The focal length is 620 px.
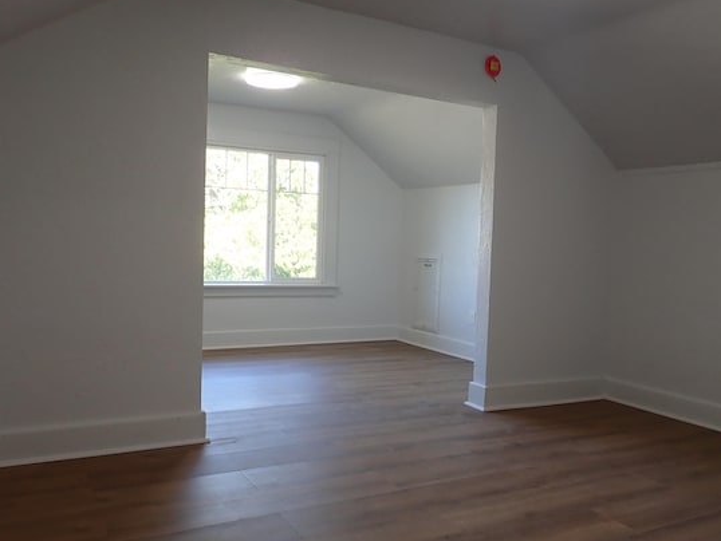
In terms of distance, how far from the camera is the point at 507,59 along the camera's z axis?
4064 mm

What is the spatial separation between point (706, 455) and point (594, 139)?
220cm

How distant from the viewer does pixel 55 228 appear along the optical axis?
2836 mm

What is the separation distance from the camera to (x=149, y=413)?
3053mm

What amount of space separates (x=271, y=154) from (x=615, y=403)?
4.04m

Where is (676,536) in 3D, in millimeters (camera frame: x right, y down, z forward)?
(1203, 1015, 2351)

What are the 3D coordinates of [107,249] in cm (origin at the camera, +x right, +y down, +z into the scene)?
(-121, -10, 295)

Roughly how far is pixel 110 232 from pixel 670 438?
3294 millimetres

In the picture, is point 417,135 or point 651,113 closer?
point 651,113

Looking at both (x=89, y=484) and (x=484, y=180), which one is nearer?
(x=89, y=484)

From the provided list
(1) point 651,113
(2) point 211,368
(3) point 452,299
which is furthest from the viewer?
(3) point 452,299

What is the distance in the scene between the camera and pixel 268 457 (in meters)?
3.02

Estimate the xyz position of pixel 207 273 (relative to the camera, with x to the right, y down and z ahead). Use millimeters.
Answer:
(-1538, 35, 6188)

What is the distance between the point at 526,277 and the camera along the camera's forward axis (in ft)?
13.7

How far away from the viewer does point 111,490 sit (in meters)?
2.53

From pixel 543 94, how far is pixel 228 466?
10.2 feet

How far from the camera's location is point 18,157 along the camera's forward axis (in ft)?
9.04

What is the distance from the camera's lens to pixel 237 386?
4.48 m

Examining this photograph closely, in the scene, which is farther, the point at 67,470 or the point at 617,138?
the point at 617,138

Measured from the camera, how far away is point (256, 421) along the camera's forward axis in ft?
11.9

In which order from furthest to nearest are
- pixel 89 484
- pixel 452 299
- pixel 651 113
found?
pixel 452 299 → pixel 651 113 → pixel 89 484

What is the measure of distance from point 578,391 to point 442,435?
1462mm

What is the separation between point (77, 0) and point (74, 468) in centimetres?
205
